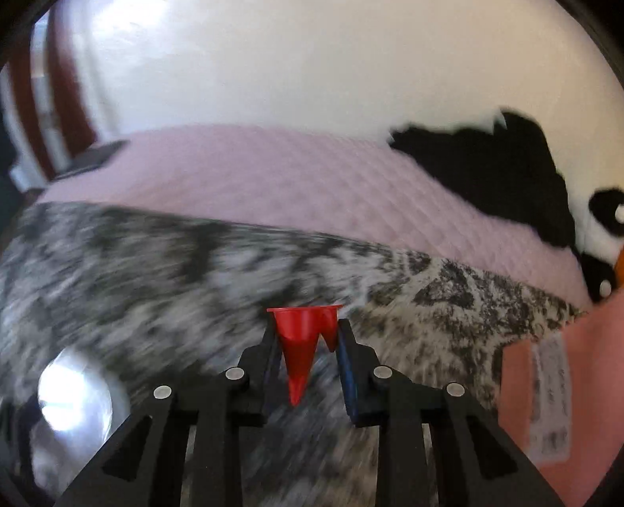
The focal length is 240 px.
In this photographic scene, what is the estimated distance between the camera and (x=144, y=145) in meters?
0.272

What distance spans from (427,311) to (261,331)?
0.366ft

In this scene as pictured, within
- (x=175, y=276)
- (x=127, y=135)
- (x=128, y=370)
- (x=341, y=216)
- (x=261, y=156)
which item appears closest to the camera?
(x=128, y=370)

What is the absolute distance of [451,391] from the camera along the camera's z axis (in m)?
0.064

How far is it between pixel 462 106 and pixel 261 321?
40.0cm

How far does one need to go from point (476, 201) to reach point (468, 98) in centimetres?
18.5

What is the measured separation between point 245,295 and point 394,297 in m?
0.099

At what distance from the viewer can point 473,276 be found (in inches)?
6.79

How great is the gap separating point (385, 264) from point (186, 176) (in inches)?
8.25

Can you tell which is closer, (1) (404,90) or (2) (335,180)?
(2) (335,180)

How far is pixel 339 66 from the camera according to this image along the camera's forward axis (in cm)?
28.8

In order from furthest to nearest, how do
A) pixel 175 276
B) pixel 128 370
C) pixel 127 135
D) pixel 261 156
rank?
pixel 127 135 > pixel 261 156 > pixel 175 276 > pixel 128 370

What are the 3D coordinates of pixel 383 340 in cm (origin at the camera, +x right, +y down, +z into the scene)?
(4.5, 5.4, 14.0)

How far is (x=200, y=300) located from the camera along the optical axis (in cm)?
14.7

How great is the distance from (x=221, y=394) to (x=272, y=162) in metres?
0.223

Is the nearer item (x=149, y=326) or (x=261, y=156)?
(x=149, y=326)

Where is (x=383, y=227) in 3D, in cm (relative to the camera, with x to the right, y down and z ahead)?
(5.8, -2.2, 19.5)

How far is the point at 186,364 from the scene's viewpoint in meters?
0.123

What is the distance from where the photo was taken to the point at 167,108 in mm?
397

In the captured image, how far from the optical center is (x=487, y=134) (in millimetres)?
255

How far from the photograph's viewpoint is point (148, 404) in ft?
0.182

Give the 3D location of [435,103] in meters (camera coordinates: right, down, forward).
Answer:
(0.189, -0.233, 0.289)
